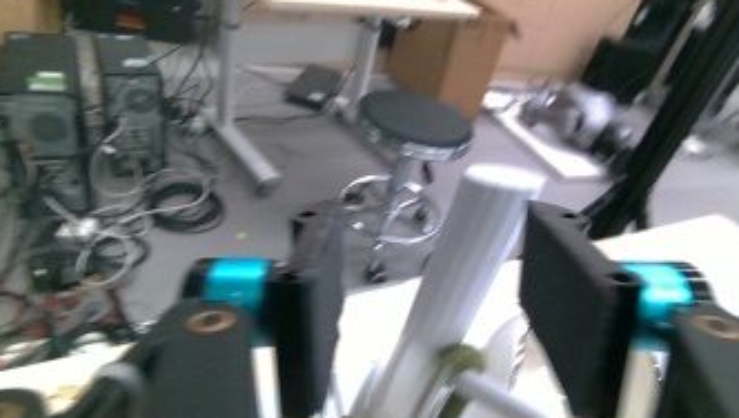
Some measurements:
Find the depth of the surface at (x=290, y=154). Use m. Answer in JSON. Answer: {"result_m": 1.9}
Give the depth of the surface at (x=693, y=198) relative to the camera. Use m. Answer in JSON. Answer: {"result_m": 2.4}
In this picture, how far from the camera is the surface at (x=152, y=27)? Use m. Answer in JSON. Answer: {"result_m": 2.4}
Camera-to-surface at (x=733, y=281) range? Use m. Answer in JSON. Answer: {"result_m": 0.6}
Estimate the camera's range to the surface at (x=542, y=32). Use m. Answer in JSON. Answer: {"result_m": 3.0}
